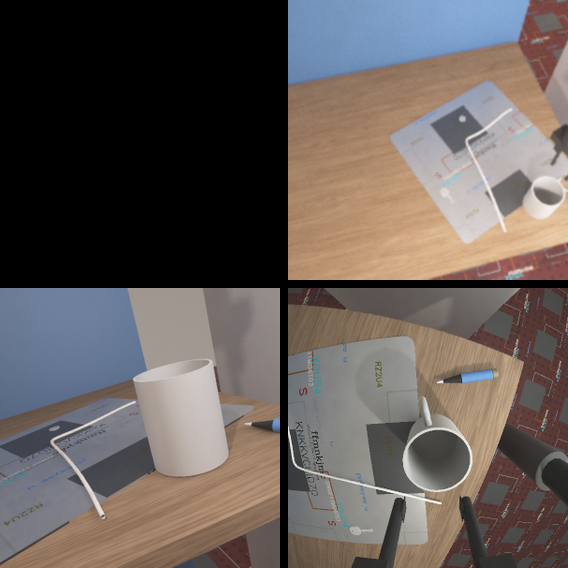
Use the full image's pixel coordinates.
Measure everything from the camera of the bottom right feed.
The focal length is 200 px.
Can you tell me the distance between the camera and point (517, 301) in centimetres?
109.7

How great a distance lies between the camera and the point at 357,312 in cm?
30.7

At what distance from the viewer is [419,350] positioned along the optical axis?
32.5 centimetres

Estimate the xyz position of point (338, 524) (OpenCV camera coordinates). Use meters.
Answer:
(-0.204, 0.224, 0.398)

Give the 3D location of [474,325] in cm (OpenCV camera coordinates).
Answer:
(22.5, -49.0, 85.8)

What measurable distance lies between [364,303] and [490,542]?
1.986m

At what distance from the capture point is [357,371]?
0.328 metres

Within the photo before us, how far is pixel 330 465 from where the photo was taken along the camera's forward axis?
365 millimetres

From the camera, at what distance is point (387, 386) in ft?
1.101

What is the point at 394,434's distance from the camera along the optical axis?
0.354 meters

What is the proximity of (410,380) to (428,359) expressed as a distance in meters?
0.046

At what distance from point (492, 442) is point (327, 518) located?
1.310 ft

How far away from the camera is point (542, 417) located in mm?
1276

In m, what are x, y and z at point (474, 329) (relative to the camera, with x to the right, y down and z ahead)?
(0.240, -0.500, 0.925)

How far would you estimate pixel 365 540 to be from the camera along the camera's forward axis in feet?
1.340
